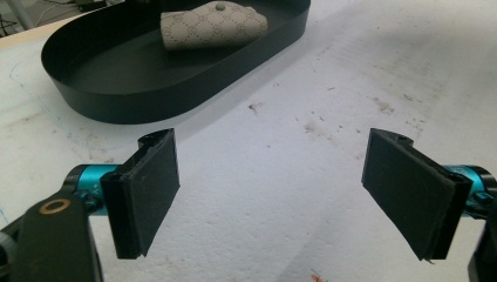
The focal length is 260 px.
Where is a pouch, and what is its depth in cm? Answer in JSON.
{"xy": [213, 26], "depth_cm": 25.2}
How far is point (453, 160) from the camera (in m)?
0.189
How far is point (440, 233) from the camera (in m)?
0.068
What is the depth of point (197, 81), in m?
0.198
